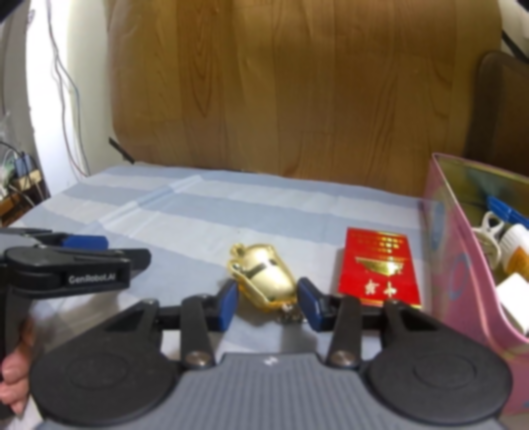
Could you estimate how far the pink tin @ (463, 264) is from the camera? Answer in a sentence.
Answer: It's roughly 105 millimetres from the lens.
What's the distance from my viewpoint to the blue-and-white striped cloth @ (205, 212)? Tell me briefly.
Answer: 277 millimetres or so.
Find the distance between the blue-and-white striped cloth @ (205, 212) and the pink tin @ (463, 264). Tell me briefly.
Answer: approx 255 millimetres
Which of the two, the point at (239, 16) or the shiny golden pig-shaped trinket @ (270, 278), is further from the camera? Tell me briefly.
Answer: The point at (239, 16), I'd say.
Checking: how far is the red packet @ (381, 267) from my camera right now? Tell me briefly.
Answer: Roughly 140 millimetres.
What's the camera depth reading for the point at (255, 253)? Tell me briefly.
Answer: About 135 millimetres.
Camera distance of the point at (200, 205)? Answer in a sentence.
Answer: The camera is 292 millimetres from the point at (200, 205).
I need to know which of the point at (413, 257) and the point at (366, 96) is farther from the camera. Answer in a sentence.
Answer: The farther one is the point at (366, 96).
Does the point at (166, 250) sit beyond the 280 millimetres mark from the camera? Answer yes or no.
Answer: no
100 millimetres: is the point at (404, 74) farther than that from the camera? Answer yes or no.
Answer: yes
